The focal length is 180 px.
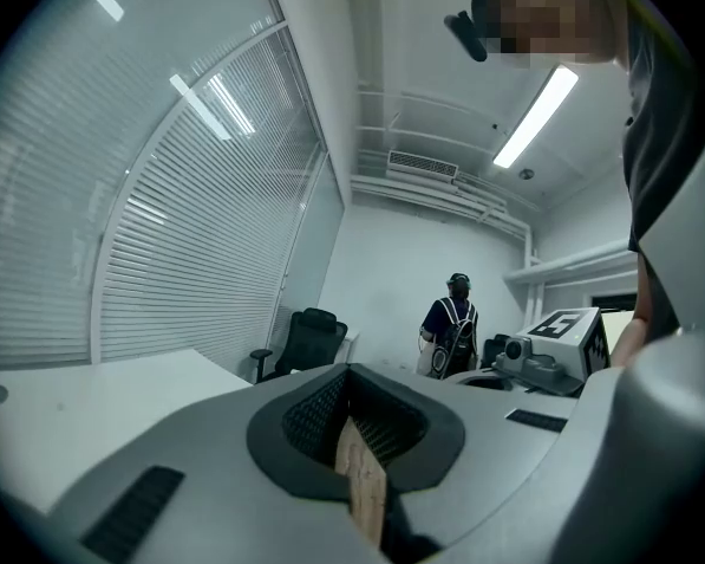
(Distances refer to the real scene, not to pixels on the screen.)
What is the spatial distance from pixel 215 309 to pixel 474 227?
131.64 inches

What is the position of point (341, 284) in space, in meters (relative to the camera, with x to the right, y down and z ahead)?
(-0.144, 0.033, 2.415)

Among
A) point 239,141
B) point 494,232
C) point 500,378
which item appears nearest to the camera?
point 500,378

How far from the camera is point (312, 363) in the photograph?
1.366m

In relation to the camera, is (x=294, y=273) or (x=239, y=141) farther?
(x=294, y=273)

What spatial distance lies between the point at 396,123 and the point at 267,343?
290.9 centimetres

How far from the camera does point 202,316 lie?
0.648 metres

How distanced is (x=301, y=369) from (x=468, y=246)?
9.125 ft

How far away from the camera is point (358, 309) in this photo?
7.827 feet

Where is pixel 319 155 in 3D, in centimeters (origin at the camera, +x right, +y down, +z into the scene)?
(-27.8, -109.4, 132.9)

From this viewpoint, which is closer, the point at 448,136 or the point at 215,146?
the point at 215,146

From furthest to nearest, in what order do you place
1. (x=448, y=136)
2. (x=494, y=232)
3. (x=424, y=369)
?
(x=494, y=232) → (x=448, y=136) → (x=424, y=369)

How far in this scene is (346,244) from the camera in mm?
2490

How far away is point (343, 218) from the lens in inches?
100.14

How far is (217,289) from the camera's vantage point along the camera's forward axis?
71.5 centimetres

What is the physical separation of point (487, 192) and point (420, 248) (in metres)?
1.285

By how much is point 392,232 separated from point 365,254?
539 mm

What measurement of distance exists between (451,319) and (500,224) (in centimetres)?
206.4

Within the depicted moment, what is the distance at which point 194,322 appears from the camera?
60.4cm

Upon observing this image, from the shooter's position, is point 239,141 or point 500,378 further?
point 239,141

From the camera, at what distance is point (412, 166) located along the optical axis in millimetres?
1917

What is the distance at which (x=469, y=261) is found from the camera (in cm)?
244.9

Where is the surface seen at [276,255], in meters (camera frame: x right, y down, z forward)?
(-0.521, -0.179, 1.163)
